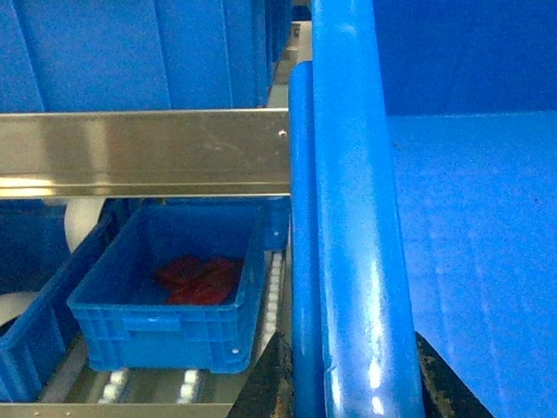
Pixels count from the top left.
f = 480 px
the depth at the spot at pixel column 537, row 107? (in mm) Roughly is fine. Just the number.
294
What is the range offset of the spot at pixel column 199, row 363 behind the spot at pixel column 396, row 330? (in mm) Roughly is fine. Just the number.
820
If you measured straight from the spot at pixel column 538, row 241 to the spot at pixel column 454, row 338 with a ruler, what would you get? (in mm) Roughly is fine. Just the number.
79
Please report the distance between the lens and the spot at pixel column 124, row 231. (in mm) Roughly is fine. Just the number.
1073
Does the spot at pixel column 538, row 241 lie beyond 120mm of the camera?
yes
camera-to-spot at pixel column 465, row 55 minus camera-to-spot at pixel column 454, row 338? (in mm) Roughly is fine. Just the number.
37
